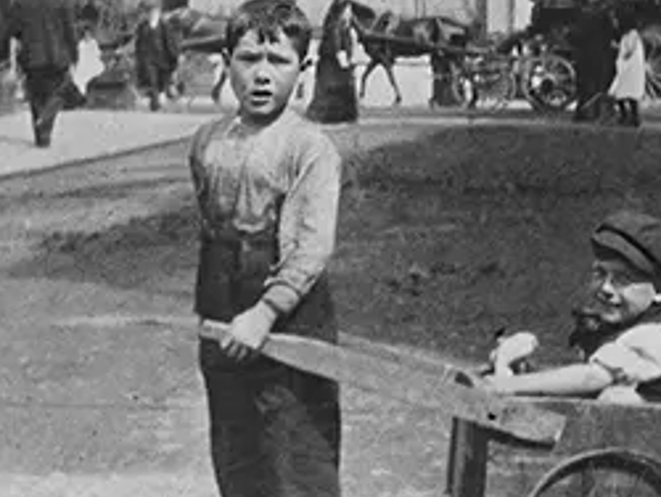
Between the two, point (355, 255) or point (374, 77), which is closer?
point (355, 255)

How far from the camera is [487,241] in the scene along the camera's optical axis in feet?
40.3

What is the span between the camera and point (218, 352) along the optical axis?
180 inches

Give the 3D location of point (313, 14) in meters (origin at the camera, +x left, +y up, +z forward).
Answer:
(0.39, 5.30, 45.65)

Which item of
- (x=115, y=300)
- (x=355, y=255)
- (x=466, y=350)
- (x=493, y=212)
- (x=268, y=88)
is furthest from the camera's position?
(x=493, y=212)

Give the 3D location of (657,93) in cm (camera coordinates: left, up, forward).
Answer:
(-561, 265, 3438)

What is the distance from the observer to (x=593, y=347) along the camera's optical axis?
481 centimetres

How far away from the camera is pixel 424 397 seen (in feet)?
14.6

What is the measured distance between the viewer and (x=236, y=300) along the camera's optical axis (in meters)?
4.57

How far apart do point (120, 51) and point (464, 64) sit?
625cm

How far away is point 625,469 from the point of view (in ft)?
15.0

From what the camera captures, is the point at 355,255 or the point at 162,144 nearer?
the point at 355,255

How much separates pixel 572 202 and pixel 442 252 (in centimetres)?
341

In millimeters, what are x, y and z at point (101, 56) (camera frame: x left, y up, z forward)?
(3888, 3266, 34559)

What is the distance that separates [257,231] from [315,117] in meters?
20.5

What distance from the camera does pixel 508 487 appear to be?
15.0 feet

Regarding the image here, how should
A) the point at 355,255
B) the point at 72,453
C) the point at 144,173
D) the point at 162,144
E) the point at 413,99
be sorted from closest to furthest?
the point at 72,453
the point at 355,255
the point at 144,173
the point at 162,144
the point at 413,99

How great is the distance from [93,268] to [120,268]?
14cm

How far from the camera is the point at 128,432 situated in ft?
22.3

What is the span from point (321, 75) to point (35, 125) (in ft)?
16.3

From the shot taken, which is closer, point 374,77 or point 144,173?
point 144,173

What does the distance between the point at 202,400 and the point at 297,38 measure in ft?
9.68

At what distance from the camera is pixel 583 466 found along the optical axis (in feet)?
14.9
